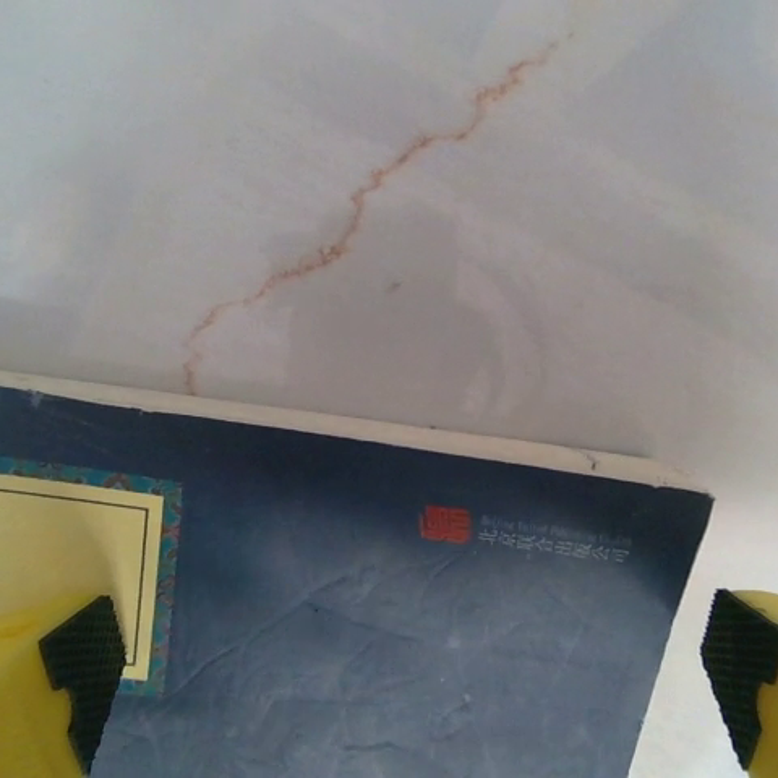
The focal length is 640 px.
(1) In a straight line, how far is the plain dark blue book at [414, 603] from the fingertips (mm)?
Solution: 4mm
